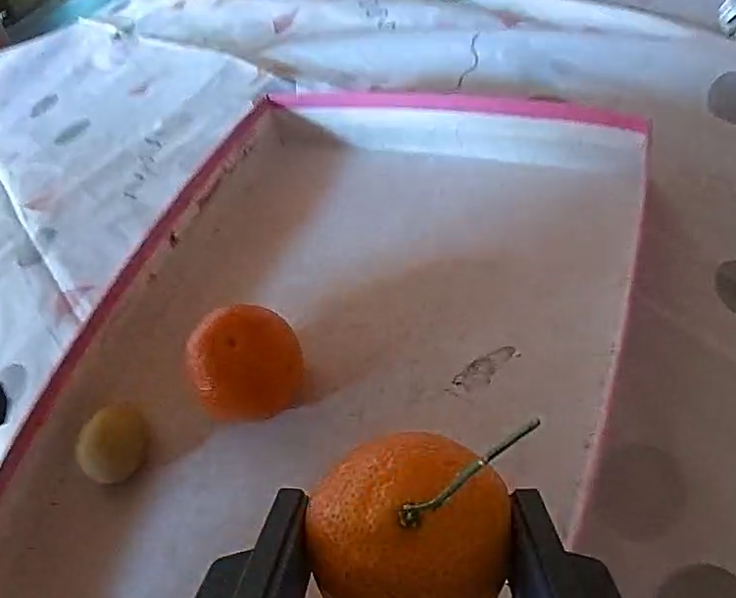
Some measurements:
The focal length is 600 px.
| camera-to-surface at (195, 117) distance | 36.6 centimetres. |
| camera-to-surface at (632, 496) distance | 16.0 centimetres. |
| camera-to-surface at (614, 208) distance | 22.6 centimetres. |
